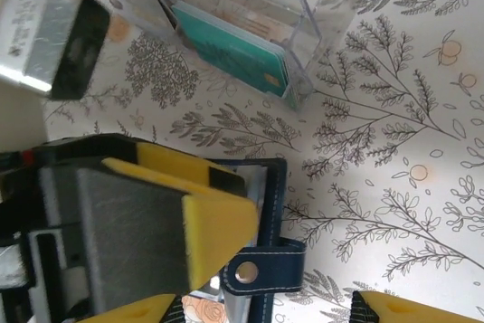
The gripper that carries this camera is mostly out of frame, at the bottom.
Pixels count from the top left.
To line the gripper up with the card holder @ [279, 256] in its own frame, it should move 0.7 cm right and 3.2 cm down.
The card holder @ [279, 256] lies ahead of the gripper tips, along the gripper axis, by 6.2 cm.
